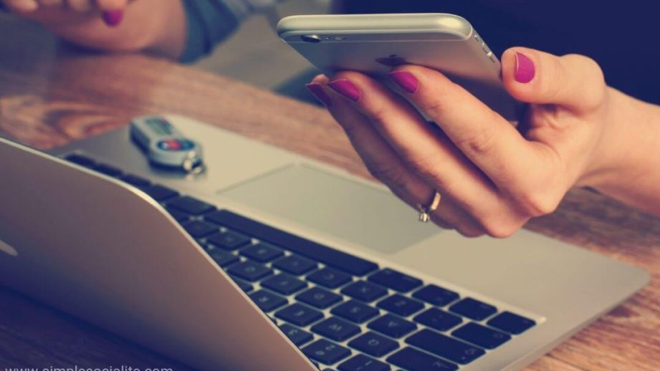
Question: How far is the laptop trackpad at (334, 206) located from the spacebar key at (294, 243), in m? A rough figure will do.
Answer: 0.07 m.

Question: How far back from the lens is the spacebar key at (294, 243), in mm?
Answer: 711 mm.

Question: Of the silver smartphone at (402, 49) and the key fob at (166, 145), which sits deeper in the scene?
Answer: The key fob.

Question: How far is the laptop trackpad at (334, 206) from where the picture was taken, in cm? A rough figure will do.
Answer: 77 cm.

